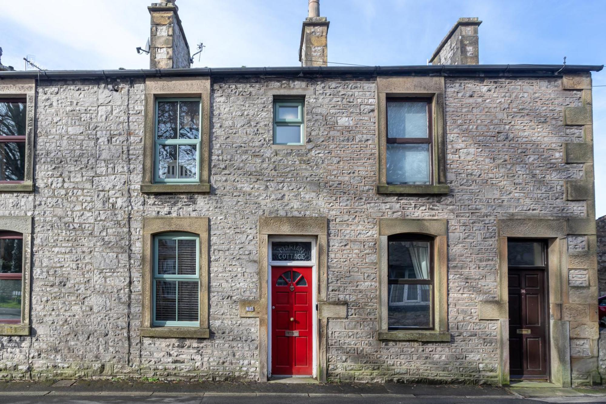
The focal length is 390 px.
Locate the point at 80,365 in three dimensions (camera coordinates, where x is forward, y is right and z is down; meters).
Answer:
(7.34, -4.22, 3.11)

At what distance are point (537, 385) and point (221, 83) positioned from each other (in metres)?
8.24

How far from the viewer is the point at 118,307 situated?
737 centimetres

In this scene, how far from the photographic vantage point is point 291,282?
7531 mm

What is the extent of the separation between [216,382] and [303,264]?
2682 mm

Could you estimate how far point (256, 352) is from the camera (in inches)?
285

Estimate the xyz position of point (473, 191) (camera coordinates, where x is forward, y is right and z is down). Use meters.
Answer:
(7.39, 3.25, -0.19)

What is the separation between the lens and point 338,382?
23.5 ft

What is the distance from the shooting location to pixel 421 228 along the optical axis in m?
7.30

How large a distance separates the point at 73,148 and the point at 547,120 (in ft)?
30.4

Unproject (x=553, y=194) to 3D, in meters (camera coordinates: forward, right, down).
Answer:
(7.36, 4.75, -0.15)

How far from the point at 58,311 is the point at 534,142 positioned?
9.67 metres

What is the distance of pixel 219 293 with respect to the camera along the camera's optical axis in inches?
289

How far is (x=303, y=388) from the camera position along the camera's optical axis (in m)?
6.90

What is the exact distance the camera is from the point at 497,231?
7312mm

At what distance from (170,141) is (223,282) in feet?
9.74

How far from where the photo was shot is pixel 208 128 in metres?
7.53

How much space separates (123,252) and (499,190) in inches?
287
